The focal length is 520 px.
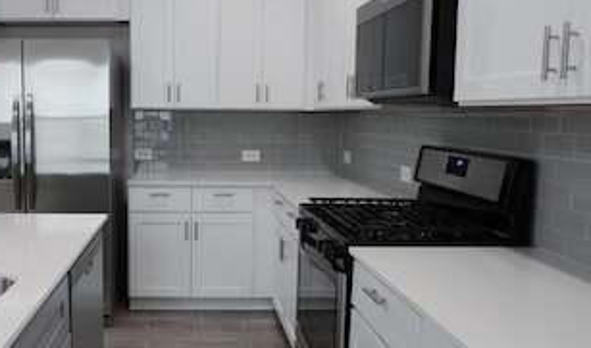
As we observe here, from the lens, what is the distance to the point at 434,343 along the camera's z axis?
4.39ft

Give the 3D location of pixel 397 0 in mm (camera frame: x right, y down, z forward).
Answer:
(360, -653, 2078)

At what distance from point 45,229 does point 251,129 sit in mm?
2294

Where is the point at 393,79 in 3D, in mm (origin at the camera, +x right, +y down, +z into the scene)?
(349, -360, 2100)

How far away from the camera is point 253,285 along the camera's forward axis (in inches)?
142

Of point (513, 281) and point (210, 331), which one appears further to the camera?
point (210, 331)

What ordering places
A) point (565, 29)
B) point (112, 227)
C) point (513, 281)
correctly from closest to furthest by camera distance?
point (565, 29) → point (513, 281) → point (112, 227)

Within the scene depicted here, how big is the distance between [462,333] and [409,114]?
1945mm

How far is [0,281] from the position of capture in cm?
137

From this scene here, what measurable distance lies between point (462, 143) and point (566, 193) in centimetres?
63

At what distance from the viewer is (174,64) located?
3550 mm

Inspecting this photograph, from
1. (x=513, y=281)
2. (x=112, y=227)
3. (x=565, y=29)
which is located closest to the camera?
(x=565, y=29)

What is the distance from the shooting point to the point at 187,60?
3564 millimetres

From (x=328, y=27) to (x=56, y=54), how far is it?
66.0 inches

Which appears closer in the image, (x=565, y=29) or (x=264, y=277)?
(x=565, y=29)

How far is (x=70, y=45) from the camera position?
301 centimetres

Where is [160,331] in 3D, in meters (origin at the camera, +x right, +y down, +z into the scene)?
(-0.87, 1.01, 3.24)

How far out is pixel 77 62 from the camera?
3031 mm

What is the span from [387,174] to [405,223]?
3.67 ft

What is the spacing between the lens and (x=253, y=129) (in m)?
4.03

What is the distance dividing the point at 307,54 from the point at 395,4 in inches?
65.2

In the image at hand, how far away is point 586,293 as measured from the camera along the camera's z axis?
5.13 feet

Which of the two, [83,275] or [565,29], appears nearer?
[565,29]
